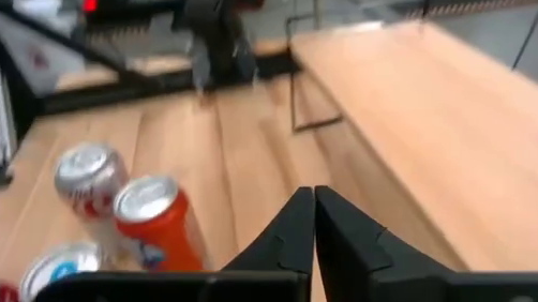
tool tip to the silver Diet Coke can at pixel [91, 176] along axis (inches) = 7.8
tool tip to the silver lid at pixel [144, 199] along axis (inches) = 6.2
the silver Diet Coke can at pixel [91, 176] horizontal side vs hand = left
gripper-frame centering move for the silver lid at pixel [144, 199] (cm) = 12.7 to the left / 9.3 down
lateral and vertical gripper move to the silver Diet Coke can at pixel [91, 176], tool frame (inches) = 7.6 to the left / 3.6 down
